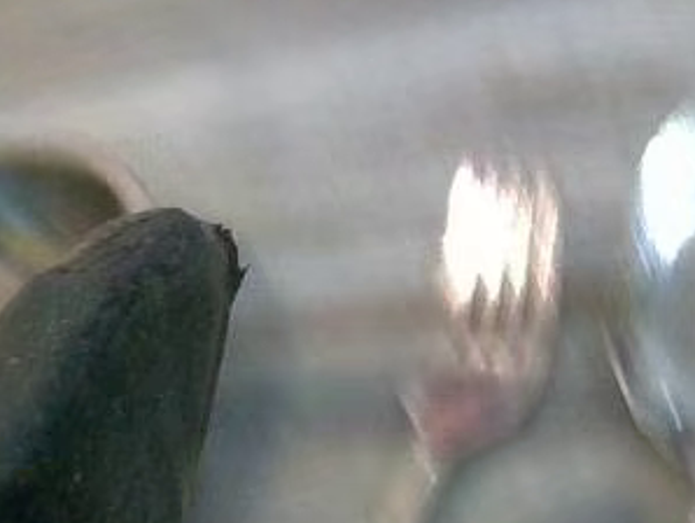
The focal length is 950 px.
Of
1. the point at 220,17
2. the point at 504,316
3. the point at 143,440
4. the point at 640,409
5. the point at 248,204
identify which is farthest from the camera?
the point at 220,17

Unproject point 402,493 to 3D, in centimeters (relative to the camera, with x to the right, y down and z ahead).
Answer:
(0.9, 3.7, 15.1)

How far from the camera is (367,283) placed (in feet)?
0.631

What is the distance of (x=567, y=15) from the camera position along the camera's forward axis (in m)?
0.249

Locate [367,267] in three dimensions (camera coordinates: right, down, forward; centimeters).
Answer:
(0.4, 0.1, 19.6)

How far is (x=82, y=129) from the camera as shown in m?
0.293

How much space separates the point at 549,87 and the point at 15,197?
0.404ft

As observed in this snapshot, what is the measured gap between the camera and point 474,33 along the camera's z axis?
0.843ft

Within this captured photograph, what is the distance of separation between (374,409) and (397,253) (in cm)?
4.1

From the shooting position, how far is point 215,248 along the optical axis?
0.333 ft

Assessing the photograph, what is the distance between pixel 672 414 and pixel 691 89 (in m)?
0.093

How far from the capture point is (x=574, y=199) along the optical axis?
0.620ft

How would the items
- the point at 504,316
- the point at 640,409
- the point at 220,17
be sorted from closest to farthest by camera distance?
the point at 640,409
the point at 504,316
the point at 220,17

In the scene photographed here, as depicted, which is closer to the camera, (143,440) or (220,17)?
(143,440)

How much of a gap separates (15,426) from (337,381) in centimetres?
11.0

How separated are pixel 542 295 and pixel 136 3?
24.1cm

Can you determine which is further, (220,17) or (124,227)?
(220,17)

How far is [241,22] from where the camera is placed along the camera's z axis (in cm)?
31.5

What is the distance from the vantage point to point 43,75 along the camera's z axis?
0.335 meters

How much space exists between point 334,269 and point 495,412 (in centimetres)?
5.6

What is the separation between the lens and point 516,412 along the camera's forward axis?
154mm

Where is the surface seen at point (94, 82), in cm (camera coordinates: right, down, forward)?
(-8.1, -5.8, 31.6)

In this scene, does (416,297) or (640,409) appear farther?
(416,297)
